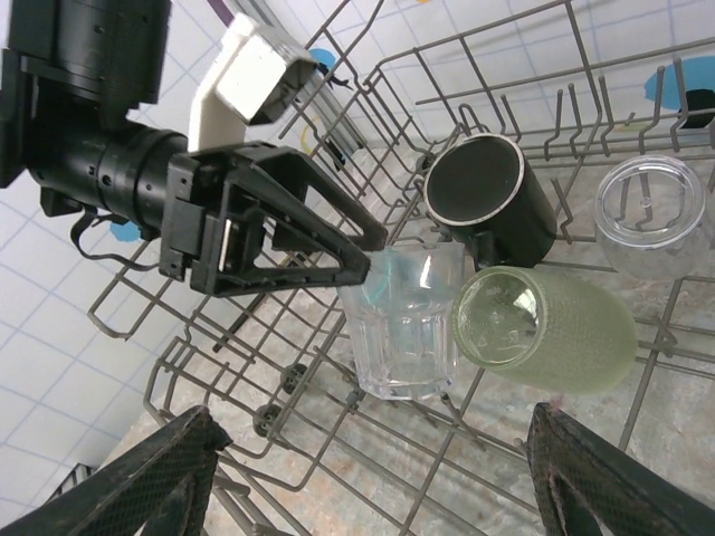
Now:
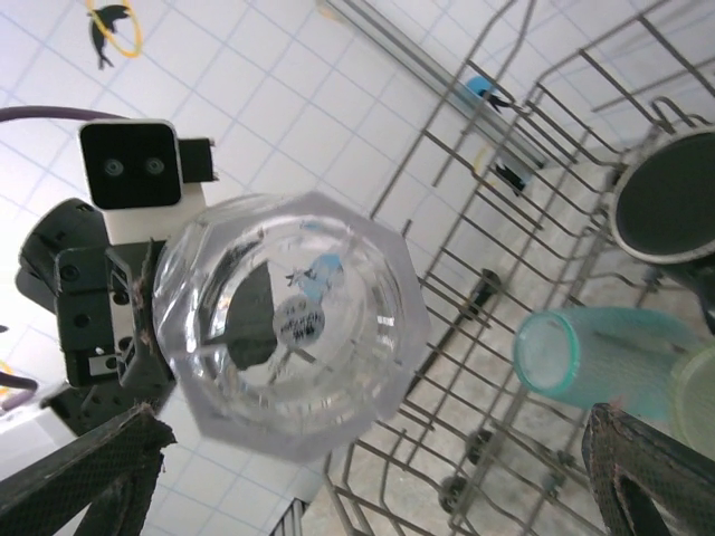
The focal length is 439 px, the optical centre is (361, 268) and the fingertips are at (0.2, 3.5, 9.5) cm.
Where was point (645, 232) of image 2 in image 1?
[445, 201]
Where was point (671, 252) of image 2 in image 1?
[461, 219]
